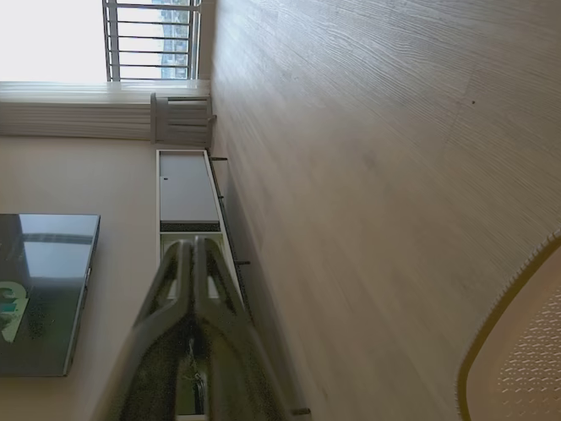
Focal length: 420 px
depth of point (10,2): 319 cm
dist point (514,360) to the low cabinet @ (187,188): 207 cm
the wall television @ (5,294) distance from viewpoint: 187 cm
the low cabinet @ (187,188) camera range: 239 cm
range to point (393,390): 101 cm
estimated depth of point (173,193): 232 cm
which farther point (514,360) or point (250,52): point (250,52)
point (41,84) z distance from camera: 354 cm
